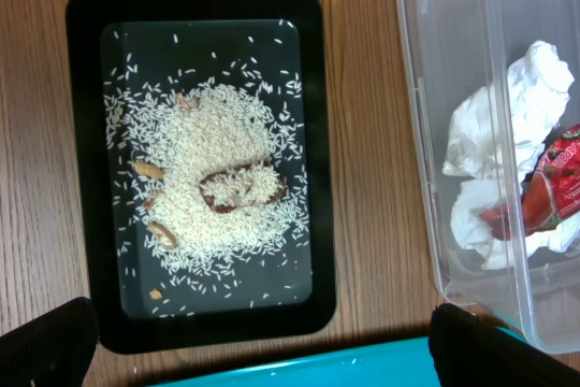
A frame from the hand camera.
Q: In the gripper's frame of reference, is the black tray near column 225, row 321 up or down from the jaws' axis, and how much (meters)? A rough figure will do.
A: Down by 0.16 m
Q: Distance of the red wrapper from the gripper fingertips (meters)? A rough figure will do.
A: 0.34 m
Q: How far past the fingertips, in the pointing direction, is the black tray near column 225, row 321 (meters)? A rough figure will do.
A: 0.15 m
